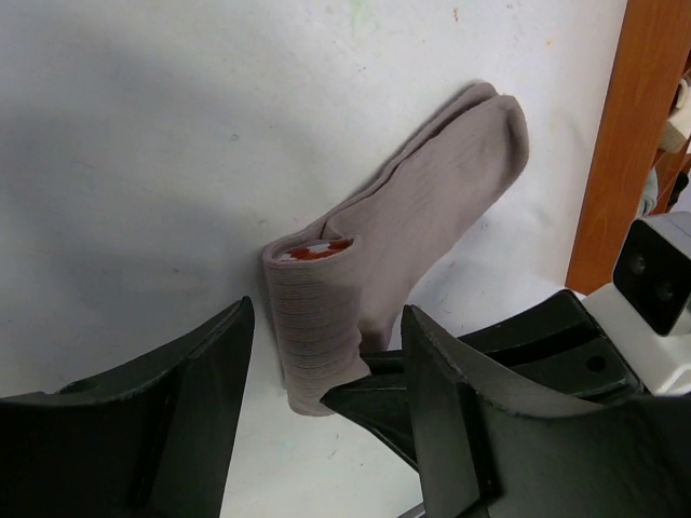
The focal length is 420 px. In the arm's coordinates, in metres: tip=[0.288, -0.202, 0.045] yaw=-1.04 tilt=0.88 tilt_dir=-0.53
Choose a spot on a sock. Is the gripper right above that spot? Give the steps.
Sock: at (341, 275)
Where the gripper would land: (301, 297)
Error right in the picture ≈ 0.016 m
Error up in the picture ≈ 0.004 m
Picture right, in the arm's axes = (cos(yaw), sin(yaw)) = (cos(-1.04), sin(-1.04)) = (0.506, -0.862)
Picture up, in the arm's axes = (-sin(yaw), cos(yaw)) = (0.862, 0.506)
Move = error right * picture right + error up * picture up = 0.016 * (0.506, -0.862) + 0.004 * (0.862, 0.506) = (0.012, -0.012) m
Target = tip + move = (0.288, -0.202) + (0.012, -0.012) = (0.300, -0.214) m
Length of the move = sqrt(0.012^2 + (-0.012)^2) = 0.017 m
Lined up (within 0.02 m)? 0.017 < 0.02, so yes
